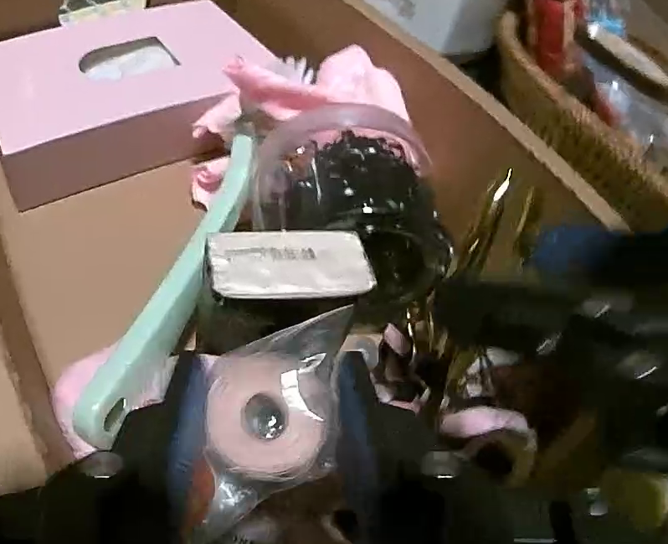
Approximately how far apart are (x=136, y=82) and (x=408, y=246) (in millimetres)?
173

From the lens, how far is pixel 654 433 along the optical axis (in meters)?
0.074

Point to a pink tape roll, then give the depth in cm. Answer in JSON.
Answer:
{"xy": [265, 425], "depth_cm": 11.5}

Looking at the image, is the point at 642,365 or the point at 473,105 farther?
the point at 473,105

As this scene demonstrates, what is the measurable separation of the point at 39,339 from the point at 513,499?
0.191 metres

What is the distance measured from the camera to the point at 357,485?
0.089m

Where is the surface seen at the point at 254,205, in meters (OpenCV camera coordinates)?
(-0.033, -0.028, 0.212)

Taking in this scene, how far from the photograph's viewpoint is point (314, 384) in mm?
122

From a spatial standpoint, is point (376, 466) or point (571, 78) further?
point (571, 78)

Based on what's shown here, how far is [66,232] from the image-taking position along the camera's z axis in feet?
0.745

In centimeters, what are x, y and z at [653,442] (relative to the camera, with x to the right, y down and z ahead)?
(5.6, 3.0, 7.4)

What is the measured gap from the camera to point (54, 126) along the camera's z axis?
0.215 meters

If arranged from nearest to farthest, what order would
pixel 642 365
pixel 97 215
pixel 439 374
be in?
pixel 642 365 < pixel 439 374 < pixel 97 215

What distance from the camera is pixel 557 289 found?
11.4 centimetres

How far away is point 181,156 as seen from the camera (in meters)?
0.273

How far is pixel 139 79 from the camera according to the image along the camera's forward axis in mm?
252

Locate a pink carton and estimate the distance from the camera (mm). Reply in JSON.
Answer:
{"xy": [106, 98], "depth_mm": 237}

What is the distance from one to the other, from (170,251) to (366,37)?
0.513 ft

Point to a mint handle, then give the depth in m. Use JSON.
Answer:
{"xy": [165, 308], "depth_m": 0.179}

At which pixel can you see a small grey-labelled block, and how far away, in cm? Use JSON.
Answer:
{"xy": [290, 266], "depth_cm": 16.1}

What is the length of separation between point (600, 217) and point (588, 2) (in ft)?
1.106
